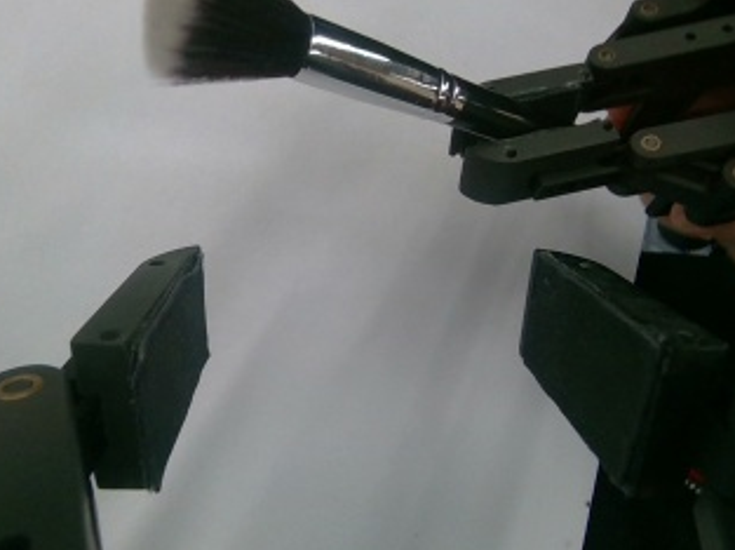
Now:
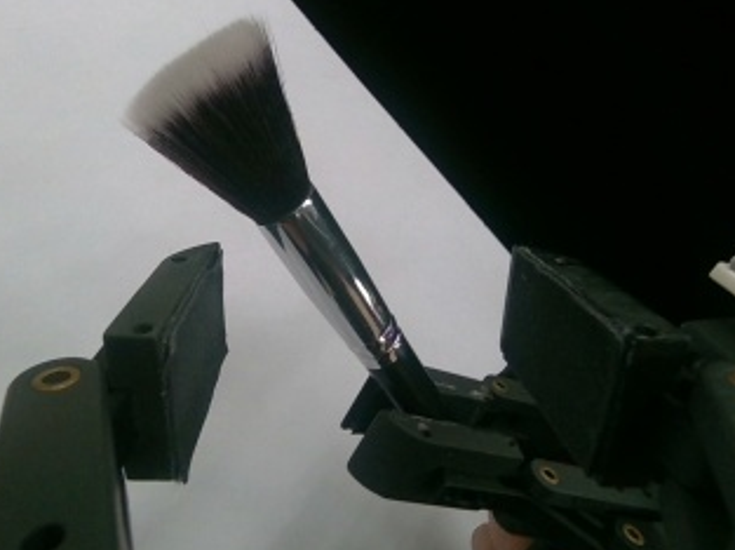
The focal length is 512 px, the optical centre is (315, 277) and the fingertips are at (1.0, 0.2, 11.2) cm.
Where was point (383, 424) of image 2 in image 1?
[473, 156]
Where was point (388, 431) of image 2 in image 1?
[478, 161]
